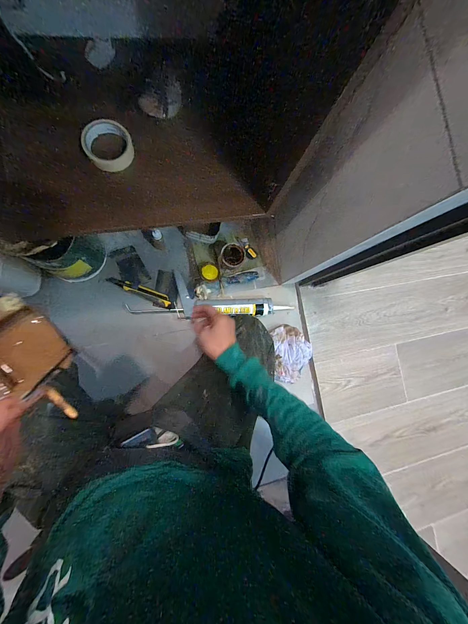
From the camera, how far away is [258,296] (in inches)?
31.74

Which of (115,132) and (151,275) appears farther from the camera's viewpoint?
(151,275)

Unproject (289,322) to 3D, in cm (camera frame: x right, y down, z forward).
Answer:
(18.5, 3.4, 81.8)

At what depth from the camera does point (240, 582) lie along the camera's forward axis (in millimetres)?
347

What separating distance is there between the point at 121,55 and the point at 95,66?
5.5 centimetres

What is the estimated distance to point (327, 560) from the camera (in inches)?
13.11

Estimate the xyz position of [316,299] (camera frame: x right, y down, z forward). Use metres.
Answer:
(0.276, -0.043, 0.822)

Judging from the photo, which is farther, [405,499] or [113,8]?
[405,499]

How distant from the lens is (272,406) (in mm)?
430

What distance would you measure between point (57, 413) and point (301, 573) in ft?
1.600

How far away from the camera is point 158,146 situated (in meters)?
0.597

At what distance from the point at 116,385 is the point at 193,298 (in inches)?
12.78

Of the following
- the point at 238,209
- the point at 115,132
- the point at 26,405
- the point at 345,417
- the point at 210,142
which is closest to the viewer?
the point at 26,405

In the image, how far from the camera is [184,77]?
0.518m

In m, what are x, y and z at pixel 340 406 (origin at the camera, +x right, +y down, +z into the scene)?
(0.348, 0.310, 0.811)

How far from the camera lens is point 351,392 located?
0.825 metres

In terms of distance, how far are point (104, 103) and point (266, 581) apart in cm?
89.3

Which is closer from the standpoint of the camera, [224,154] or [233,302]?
[224,154]

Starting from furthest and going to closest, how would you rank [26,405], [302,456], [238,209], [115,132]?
[238,209] → [115,132] → [302,456] → [26,405]

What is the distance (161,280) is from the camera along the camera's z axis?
30.43 inches

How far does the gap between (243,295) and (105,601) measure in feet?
2.185

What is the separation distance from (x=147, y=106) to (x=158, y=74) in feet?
0.206

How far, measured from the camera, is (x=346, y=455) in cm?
37.6
